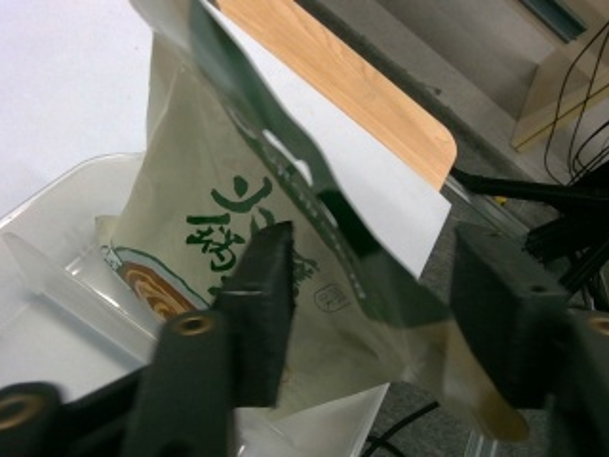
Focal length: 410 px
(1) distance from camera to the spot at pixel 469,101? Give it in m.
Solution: 1.358
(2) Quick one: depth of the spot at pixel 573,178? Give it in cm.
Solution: 131.2
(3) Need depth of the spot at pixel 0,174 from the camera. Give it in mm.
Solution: 211
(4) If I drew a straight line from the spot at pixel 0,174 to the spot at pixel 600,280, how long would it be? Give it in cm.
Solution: 133.5
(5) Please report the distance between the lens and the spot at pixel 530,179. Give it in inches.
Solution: 51.7
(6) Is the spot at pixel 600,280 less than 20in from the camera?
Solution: no
